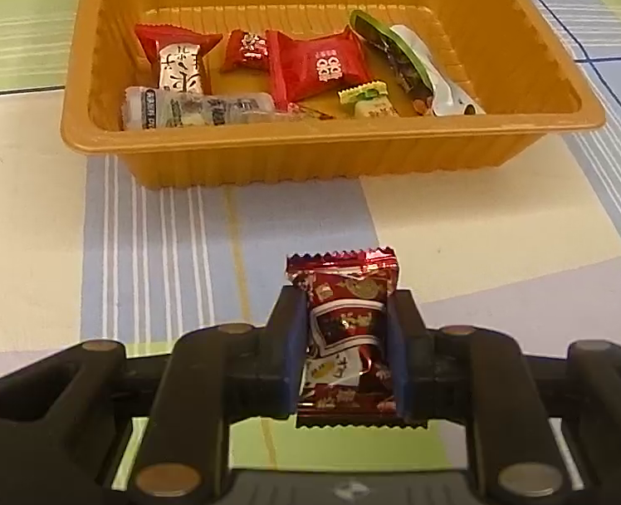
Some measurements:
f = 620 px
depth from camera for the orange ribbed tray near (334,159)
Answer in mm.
311 millimetres.
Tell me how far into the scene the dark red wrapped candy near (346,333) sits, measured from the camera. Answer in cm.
14.8 centimetres.
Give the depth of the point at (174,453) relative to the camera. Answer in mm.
70 millimetres.
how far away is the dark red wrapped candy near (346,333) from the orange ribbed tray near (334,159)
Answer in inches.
6.9 inches.
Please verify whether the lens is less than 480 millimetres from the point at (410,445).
Yes.
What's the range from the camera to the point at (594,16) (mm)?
475 millimetres.
